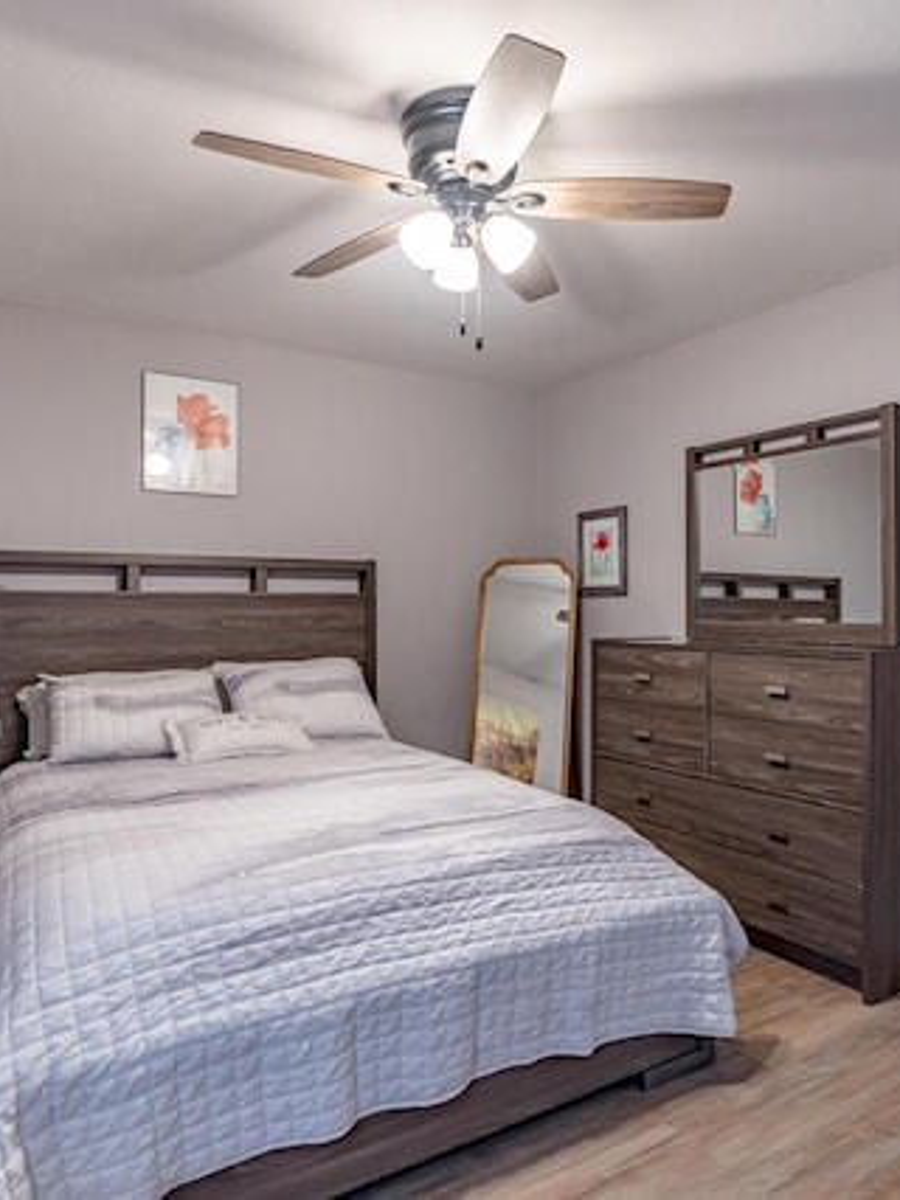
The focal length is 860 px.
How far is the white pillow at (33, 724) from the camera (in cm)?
328.3
